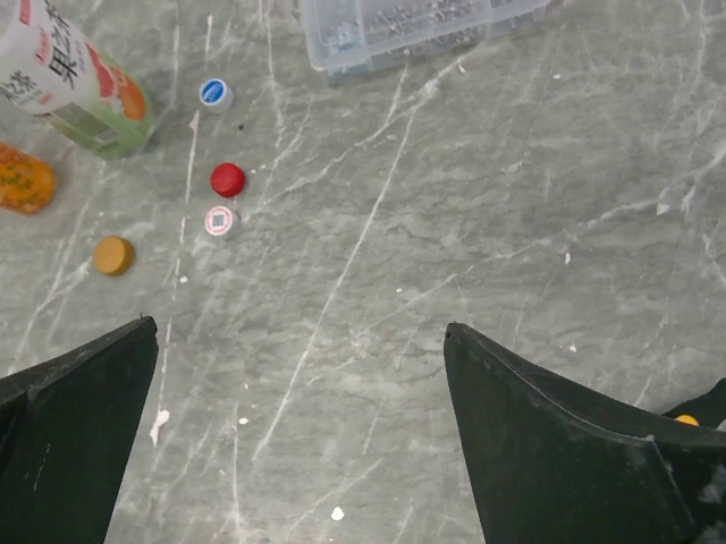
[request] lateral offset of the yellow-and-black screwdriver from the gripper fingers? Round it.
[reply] 26 cm to the right
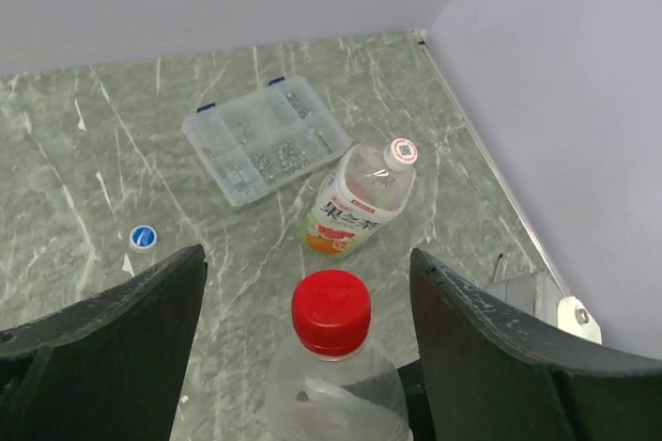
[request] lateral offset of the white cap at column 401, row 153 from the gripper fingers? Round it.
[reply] 8 cm to the right
